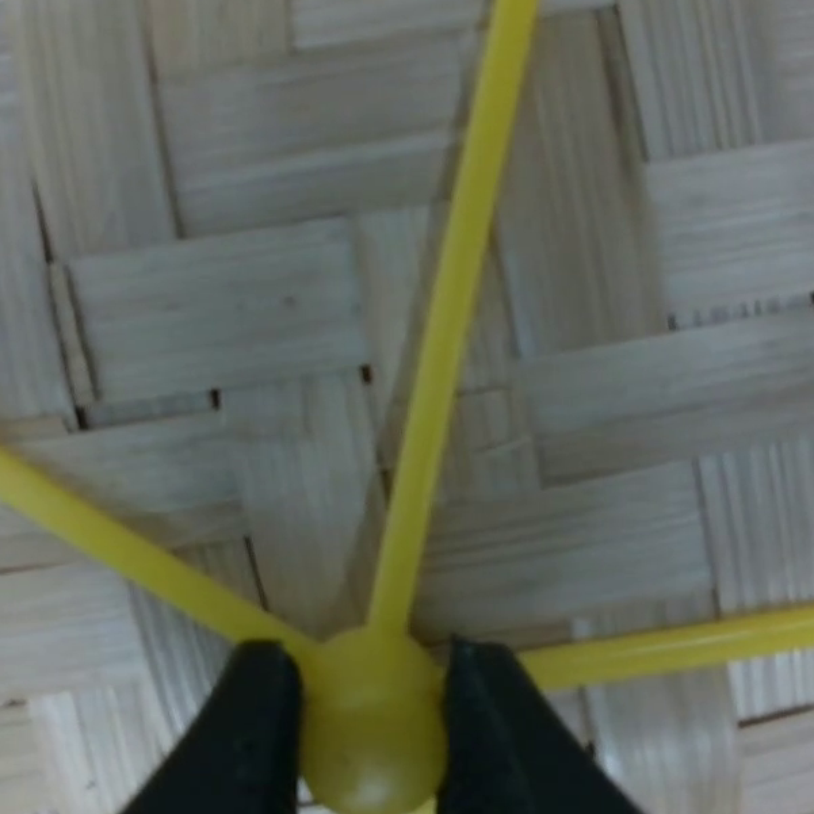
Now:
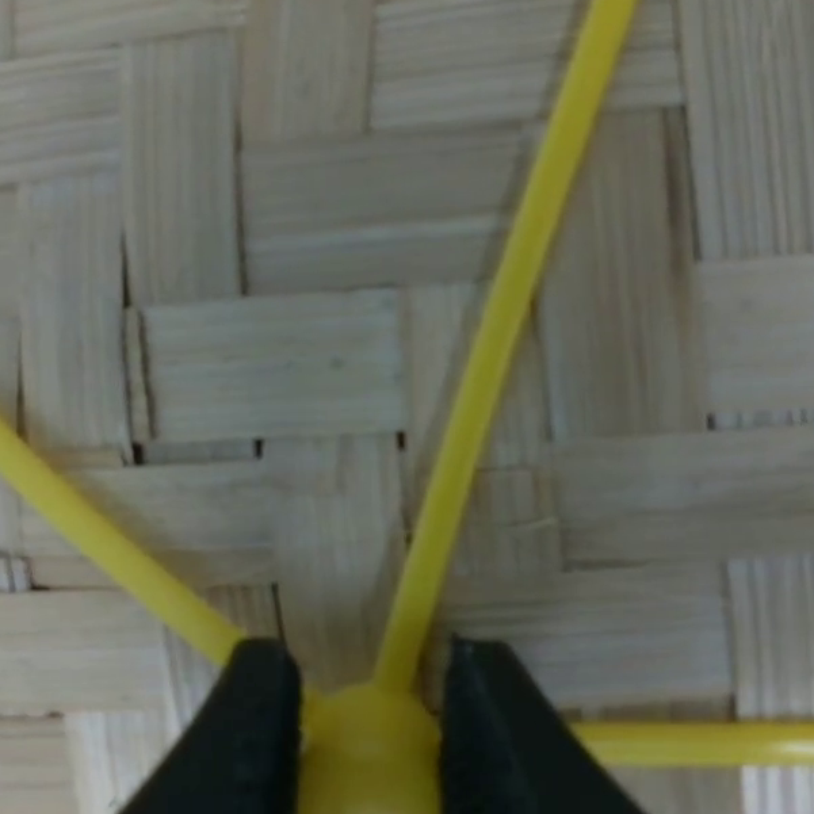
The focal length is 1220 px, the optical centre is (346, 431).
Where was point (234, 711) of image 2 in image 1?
on the gripper
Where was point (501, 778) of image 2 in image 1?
on the gripper
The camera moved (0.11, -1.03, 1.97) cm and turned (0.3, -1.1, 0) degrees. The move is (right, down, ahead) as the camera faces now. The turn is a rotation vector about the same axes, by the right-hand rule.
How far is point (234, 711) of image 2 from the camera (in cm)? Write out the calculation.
In image 1: it moves with the camera, so can't triangulate
Depth ≈ 9.9 cm
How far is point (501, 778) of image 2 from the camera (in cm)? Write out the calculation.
In image 1: it moves with the camera, so can't triangulate
Depth ≈ 9.0 cm
